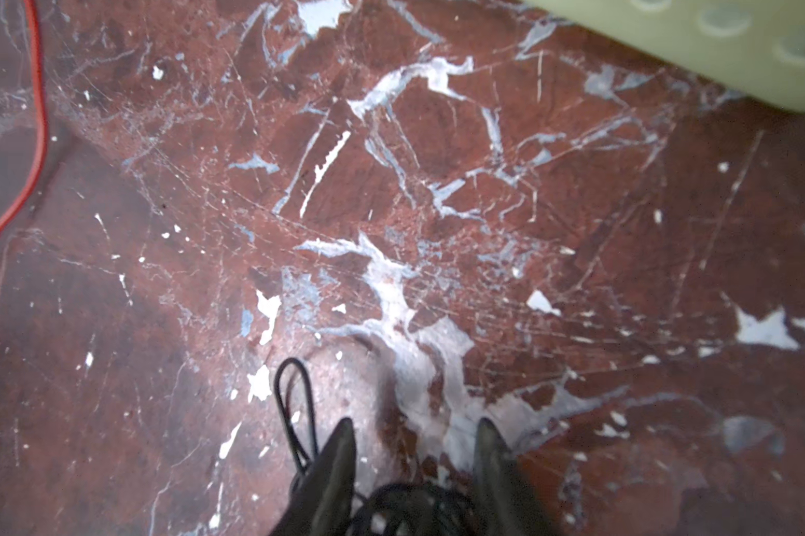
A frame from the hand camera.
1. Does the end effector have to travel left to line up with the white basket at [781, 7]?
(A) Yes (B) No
B
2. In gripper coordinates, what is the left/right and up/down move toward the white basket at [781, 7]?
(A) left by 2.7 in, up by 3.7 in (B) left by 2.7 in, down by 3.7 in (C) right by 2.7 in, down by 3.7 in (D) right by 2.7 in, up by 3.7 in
D
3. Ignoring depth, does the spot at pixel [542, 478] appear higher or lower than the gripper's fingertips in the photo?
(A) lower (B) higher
A
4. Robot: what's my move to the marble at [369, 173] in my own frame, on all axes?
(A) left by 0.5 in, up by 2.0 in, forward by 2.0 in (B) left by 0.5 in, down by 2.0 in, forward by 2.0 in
A
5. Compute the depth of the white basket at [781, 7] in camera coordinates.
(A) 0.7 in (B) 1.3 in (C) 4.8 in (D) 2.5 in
D
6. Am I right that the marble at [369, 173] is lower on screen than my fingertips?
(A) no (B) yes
A
